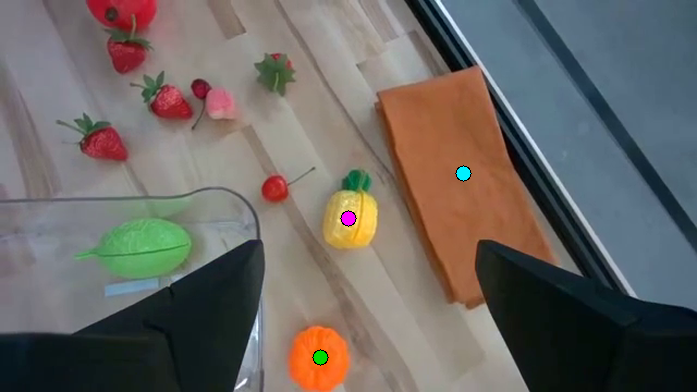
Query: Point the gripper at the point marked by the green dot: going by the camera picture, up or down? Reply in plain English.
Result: In the gripper's camera frame, the direction toward the point marked by the green dot is down.
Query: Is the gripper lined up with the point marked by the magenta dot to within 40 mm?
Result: No.
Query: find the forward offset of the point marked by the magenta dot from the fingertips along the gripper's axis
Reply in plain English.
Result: For the fingertips to be even with the point marked by the magenta dot, the arm must advance 188 mm.
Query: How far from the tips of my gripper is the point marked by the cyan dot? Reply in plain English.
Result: The point marked by the cyan dot is located 287 mm from the end effector's fingertips.
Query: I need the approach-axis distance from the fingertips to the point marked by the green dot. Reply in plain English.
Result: Along the gripper's pointing direction, the point marked by the green dot lies ahead of the fingertips by 130 mm.
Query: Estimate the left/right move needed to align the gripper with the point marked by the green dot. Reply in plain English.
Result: Measured left/right from the fingertips, the point marked by the green dot sits 35 mm to the left.
